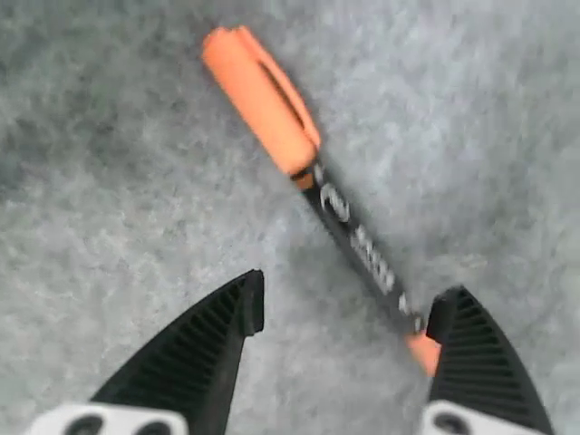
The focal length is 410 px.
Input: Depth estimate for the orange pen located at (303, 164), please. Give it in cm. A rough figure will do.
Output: 12
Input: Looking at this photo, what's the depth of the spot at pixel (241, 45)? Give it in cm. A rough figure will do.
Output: 11
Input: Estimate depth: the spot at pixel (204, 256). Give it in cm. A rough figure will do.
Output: 14
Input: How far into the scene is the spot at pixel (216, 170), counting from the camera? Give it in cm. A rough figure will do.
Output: 13
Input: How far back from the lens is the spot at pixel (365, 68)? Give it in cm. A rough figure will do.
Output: 13
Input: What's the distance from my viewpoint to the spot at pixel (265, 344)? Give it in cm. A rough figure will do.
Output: 15
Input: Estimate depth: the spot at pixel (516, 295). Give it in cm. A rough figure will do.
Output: 16
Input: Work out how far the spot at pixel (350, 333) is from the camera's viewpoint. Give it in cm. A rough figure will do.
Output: 16
